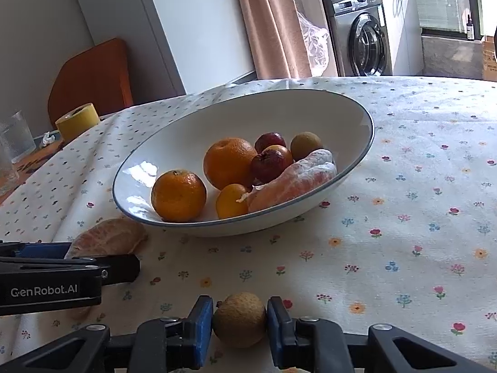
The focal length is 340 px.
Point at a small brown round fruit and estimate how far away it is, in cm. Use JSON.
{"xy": [238, 320], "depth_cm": 12.5}
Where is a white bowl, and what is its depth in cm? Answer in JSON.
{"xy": [342, 124], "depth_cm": 25.7}
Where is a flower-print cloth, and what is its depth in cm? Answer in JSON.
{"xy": [458, 235], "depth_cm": 17.1}
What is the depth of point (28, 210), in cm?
36.9
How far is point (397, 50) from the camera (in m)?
1.834
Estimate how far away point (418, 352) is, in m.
0.074
